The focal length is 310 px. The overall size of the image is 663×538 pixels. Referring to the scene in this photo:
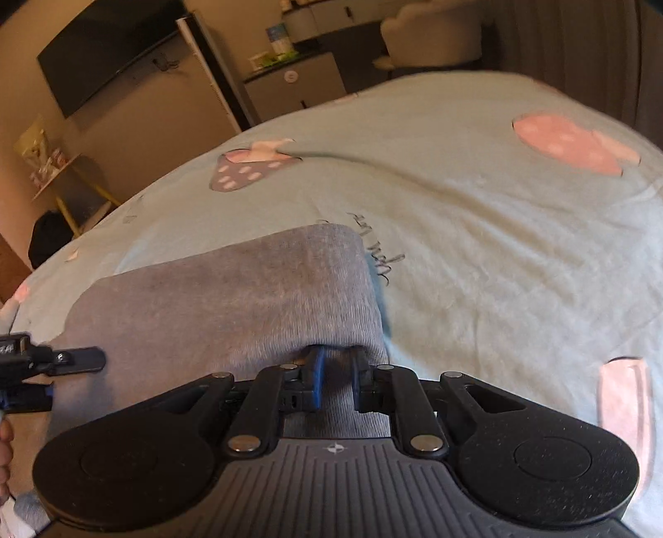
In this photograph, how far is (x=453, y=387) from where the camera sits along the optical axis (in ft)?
0.262

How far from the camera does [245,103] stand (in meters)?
1.251

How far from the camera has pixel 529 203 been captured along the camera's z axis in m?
0.187

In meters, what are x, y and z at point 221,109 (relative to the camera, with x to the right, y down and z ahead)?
(-0.656, -0.991, 1.478)

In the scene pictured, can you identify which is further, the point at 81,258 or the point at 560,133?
the point at 81,258

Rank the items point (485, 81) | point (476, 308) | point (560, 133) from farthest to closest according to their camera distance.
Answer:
1. point (485, 81)
2. point (560, 133)
3. point (476, 308)

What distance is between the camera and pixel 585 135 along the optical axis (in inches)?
8.74

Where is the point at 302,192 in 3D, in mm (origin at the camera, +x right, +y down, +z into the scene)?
(-34, -89, 293)

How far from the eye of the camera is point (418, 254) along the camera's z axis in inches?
7.69

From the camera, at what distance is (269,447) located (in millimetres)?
57

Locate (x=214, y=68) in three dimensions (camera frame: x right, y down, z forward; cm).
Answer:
(-57.8, -101.1, 111.9)

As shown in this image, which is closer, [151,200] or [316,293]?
[316,293]

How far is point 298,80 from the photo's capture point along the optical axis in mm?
1095

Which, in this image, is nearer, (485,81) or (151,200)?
(485,81)

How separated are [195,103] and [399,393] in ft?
6.265

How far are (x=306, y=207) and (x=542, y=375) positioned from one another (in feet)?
0.748

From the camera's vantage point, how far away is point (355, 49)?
3.512ft

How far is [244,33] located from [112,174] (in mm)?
1235

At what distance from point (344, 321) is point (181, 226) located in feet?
0.955

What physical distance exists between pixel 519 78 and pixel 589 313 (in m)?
0.472

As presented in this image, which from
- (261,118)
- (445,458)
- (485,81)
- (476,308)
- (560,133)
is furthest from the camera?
(261,118)

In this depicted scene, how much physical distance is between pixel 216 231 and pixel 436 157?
0.755ft

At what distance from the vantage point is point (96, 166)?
59.12 inches
